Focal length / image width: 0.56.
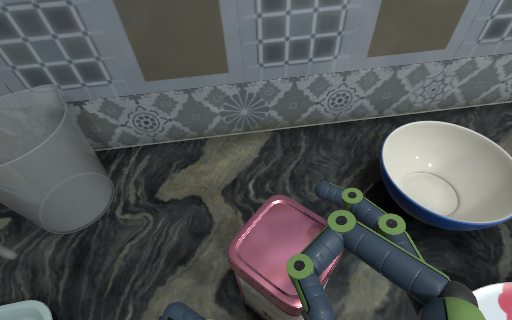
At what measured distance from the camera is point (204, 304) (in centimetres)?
31.5

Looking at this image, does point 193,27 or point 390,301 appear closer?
point 390,301

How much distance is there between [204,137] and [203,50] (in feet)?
0.497

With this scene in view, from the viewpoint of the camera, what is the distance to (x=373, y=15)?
0.354 meters

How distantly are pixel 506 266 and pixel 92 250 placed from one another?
483 millimetres

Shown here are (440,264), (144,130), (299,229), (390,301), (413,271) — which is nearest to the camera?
(413,271)

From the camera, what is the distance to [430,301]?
0.425ft

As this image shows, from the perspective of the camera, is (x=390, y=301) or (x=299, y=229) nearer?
(x=299, y=229)

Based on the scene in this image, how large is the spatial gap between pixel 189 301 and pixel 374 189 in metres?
0.272

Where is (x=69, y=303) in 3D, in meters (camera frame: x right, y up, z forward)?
(-0.206, -0.159, 0.322)

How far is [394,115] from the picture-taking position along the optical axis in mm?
487

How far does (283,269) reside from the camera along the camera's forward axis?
0.724 feet

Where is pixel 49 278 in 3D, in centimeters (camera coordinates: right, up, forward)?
(-24.2, -13.9, 34.1)

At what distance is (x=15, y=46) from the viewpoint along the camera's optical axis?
333mm

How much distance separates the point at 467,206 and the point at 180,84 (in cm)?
39.7

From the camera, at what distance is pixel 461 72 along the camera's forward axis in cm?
43.6

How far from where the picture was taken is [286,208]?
25.4 cm

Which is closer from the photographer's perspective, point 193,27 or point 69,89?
point 193,27

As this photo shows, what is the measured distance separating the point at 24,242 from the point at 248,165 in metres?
0.307

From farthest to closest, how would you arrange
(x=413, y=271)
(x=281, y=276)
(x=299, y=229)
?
(x=299, y=229), (x=281, y=276), (x=413, y=271)

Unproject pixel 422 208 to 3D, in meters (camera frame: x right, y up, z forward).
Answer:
(0.172, -0.050, 0.300)

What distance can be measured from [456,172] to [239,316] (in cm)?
32.8

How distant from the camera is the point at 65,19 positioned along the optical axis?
12.49 inches
